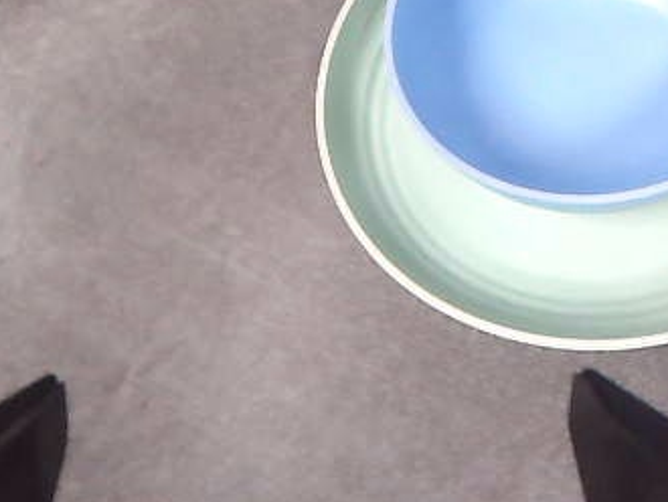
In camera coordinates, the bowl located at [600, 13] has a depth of 36 cm.
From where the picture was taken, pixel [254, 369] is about 35 cm away.
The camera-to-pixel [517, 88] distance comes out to 36 cm.
